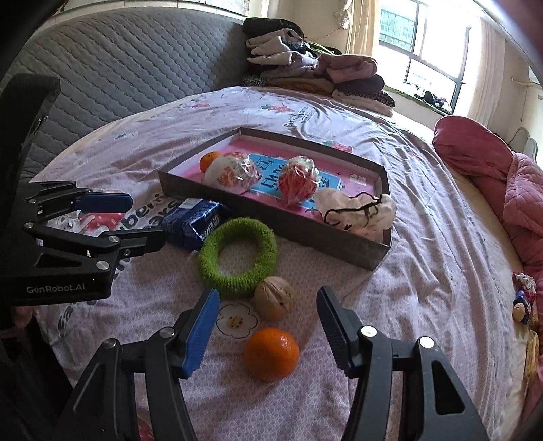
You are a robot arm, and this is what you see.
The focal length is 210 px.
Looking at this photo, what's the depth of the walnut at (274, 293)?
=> 14.5 centimeters
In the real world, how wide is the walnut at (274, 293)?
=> 3.1 centimeters
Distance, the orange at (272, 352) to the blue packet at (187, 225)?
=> 12.8 centimeters
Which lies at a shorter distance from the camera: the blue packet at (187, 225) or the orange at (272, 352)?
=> the orange
